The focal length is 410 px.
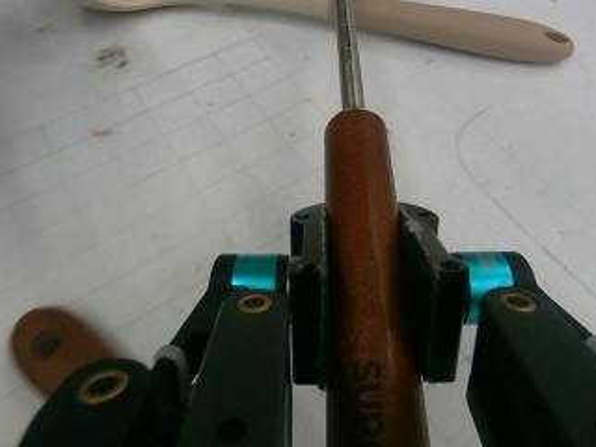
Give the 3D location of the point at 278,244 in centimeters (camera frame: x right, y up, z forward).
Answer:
(-0.8, -0.9, 16.6)

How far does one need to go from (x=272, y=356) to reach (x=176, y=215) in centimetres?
12.9

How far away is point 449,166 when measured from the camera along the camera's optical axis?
18.0cm

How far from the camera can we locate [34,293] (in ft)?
0.531

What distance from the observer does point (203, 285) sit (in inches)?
6.26

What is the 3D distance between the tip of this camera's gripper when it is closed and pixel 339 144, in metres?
0.032

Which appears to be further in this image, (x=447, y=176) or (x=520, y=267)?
(x=447, y=176)

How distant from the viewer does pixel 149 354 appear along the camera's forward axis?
147 mm

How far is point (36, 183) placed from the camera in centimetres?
18.9

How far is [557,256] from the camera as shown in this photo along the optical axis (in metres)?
0.155

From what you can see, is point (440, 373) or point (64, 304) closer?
point (440, 373)

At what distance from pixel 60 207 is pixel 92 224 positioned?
0.061ft

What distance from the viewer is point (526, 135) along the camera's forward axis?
18.6 cm

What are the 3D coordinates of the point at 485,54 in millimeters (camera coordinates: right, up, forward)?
(100, 90, 210)

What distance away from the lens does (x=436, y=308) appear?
2.91 inches

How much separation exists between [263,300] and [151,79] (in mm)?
187

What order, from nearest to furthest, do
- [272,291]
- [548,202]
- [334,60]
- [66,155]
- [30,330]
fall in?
1. [272,291]
2. [30,330]
3. [548,202]
4. [66,155]
5. [334,60]

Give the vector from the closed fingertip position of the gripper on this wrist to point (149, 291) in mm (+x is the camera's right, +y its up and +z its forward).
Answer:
(-72, -18, 48)

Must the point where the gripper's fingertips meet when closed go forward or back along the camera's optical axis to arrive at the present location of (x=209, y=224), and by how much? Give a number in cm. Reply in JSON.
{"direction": "forward", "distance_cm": 6.1}

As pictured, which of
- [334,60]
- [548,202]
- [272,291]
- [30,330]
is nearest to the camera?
[272,291]

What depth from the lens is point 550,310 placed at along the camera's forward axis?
6.5 cm

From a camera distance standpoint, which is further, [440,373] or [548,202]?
[548,202]

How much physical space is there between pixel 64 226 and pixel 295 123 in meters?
0.112

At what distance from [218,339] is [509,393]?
4.5cm

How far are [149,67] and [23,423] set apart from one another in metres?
0.174

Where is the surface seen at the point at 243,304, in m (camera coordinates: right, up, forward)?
(-0.009, -0.014, 0.071)

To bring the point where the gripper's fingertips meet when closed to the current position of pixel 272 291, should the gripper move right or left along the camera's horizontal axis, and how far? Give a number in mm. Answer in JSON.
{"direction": "left", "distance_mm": 19}
